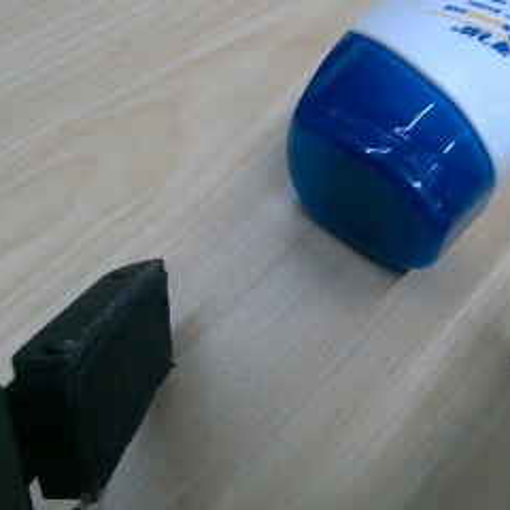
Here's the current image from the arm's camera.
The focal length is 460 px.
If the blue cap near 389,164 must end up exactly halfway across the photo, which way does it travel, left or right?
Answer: Left.
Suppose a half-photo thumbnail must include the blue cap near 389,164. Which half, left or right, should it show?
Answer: Right.
